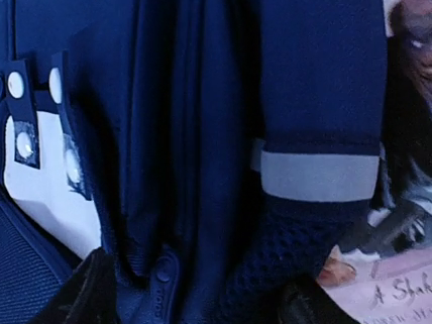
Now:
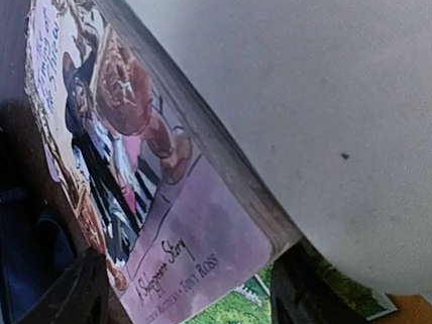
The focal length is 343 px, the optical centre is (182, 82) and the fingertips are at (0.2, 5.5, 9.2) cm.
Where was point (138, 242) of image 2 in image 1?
out of view
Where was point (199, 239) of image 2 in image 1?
out of view
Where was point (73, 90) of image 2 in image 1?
[419, 40]
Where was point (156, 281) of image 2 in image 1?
out of view
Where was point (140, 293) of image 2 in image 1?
[384, 294]
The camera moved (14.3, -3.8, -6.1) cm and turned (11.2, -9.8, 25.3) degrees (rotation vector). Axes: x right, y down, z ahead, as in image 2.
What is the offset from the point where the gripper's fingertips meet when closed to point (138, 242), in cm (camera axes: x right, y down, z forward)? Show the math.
In image 1: out of view, so can't triangulate
Depth ≈ 11.8 cm
Right of the camera ≈ -1.6 cm
Down from the camera ≈ 6.0 cm
From the fingertips = (right, down, depth) − fingertips = (-1.6, 6.0, 11.8) − (0.2, 5.5, 9.2) = (-1.8, 0.5, 2.6) cm
Between the fingers? no
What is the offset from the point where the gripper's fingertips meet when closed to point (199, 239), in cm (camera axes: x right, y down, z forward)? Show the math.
In image 1: out of view, so can't triangulate
Depth ≈ 8.6 cm
Right of the camera ≈ 0.4 cm
Down from the camera ≈ 4.2 cm
From the fingertips = (right, down, depth) − fingertips = (0.4, 4.2, 8.6) − (0.2, 5.5, 9.2) = (0.2, -1.3, -0.6) cm
Between the fingers? maybe
